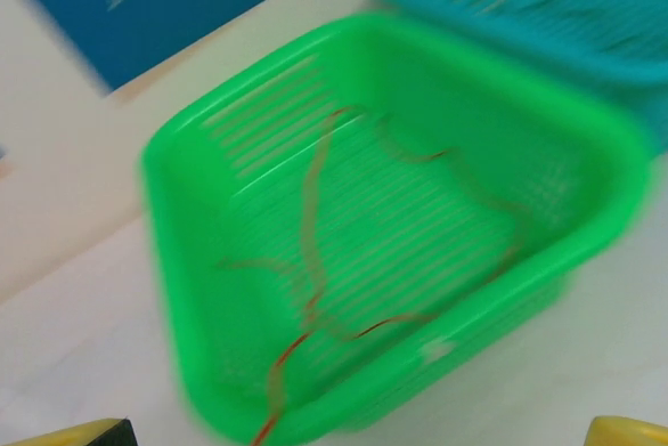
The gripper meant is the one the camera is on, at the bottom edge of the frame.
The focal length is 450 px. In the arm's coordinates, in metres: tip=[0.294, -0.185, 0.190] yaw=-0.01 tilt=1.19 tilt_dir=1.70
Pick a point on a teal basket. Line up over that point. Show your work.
Teal basket: at (643, 54)
Going straight down, the gripper lands: below the picture
Offset right in the picture: about 0.213 m
Offset up in the picture: about 0.364 m
Picture right, in the arm's axes = (cos(yaw), sin(yaw)) = (cos(-0.01), sin(-0.01)) = (1.000, -0.010)
Picture up, in the arm's axes = (-sin(yaw), cos(yaw)) = (0.010, 1.000)
Move = offset right * picture right + offset up * picture up = 0.213 * (1.000, -0.010) + 0.364 * (0.010, 1.000) = (0.217, 0.362) m
New position = tip + move = (0.294, -0.185) + (0.217, 0.362) = (0.511, 0.177) m
Length of the move = sqrt(0.217^2 + 0.362^2) = 0.422 m
Already lined up (within 0.02 m)? 0.422 >= 0.02, so no
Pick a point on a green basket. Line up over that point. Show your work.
Green basket: at (413, 242)
Going straight down, the gripper lands: below the picture
Offset right in the picture: about -0.009 m
Offset up in the picture: about 0.216 m
Picture right, in the arm's axes = (cos(yaw), sin(yaw)) = (cos(-0.01), sin(-0.01)) = (1.000, -0.010)
Picture up, in the arm's axes = (-sin(yaw), cos(yaw)) = (0.010, 1.000)
Move = offset right * picture right + offset up * picture up = -0.009 * (1.000, -0.010) + 0.216 * (0.010, 1.000) = (-0.007, 0.216) m
New position = tip + move = (0.294, -0.185) + (-0.007, 0.216) = (0.287, 0.031) m
Length of the move = sqrt((-0.007)^2 + 0.216^2) = 0.216 m
Already lined up (within 0.02 m)? 0.216 >= 0.02, so no
